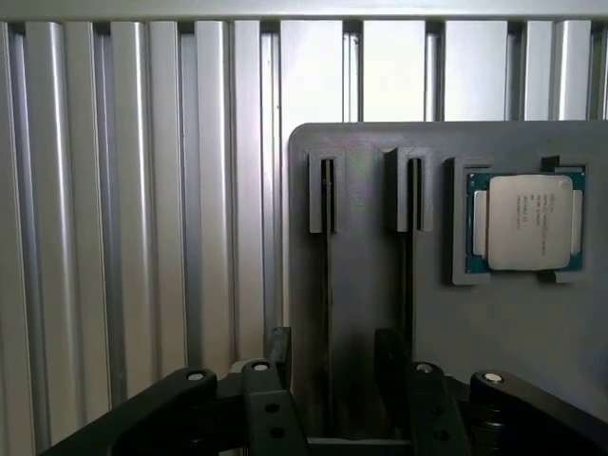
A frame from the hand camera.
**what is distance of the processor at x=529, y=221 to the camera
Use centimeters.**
It's 16.3cm away.

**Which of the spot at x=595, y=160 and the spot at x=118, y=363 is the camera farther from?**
The spot at x=118, y=363 is more distant.

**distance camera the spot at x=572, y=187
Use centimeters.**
The spot at x=572, y=187 sits about 16.2cm away.

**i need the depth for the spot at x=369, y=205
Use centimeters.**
17.6cm, roughly.

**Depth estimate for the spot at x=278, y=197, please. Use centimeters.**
Somewhere near 18.6cm.

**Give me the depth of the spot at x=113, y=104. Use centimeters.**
18.4cm.

